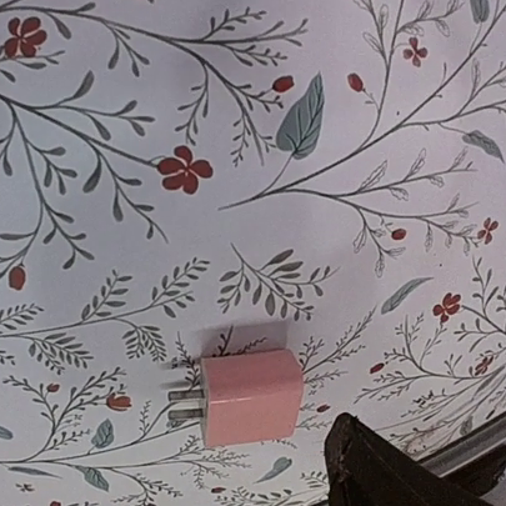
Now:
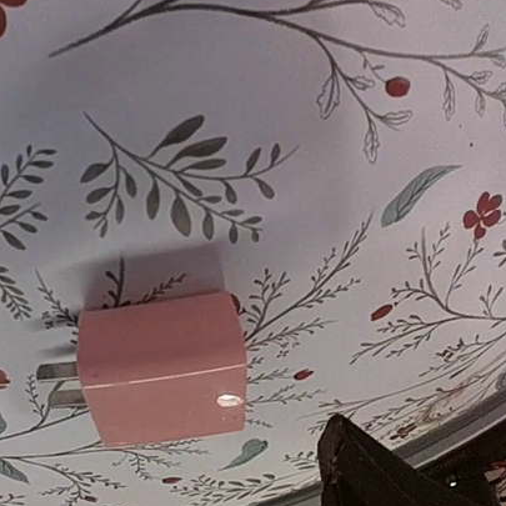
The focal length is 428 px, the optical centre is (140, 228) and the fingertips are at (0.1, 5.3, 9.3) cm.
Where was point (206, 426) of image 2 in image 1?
[272, 433]
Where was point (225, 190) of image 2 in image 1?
[297, 290]
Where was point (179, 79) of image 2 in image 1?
[284, 229]
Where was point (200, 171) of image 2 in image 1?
[285, 279]
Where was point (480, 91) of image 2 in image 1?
[449, 233]
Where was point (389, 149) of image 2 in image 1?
[389, 269]
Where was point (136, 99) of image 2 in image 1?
[260, 238]
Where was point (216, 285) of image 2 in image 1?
[281, 345]
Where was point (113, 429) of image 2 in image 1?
[218, 432]
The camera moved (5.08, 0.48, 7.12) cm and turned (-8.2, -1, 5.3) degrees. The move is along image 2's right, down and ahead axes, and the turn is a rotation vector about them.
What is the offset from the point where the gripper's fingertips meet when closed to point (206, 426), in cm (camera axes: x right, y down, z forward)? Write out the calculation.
Same point in image 1: (272, 433)
Lens distortion: too large to triangulate
Depth ~ 11.1 cm
Right of the camera ~ 1.9 cm
Down from the camera ~ 5.6 cm
Offset = (right, down, depth) - fingertips = (1.9, 5.6, 11.1) - (0.1, 5.3, 9.3) = (1.8, 0.3, 1.8) cm
If I closed now, would that point be between the fingertips? maybe
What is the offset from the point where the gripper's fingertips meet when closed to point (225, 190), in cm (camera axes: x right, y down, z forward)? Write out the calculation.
Same point in image 1: (297, 290)
Lens distortion: too large to triangulate
Depth ~ 10.6 cm
Right of the camera = (x - centre x) * depth / focal length = (225 - 140) * 10.6 / 428 = 2.1 cm
Down from the camera = (y - centre y) * depth / focal length = (190 - 228) * 10.6 / 428 = -0.9 cm
Offset = (right, down, depth) - fingertips = (2.1, -0.9, 10.6) - (0.1, 5.3, 9.3) = (2.0, -6.2, 1.3) cm
If I closed now, would that point be between the fingertips? no
